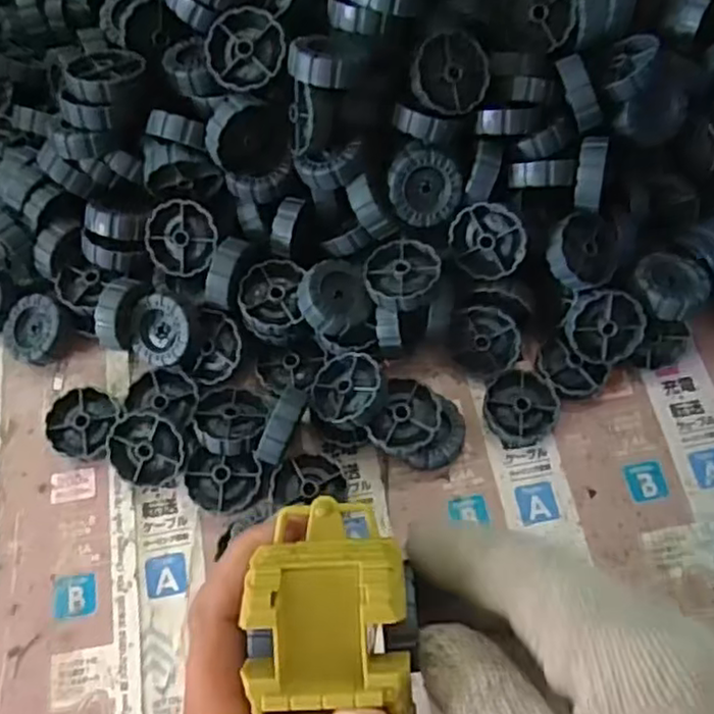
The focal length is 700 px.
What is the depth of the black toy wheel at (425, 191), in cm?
35.8
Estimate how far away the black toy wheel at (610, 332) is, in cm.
36.8
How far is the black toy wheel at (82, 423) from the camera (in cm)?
36.9
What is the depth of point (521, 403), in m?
0.366
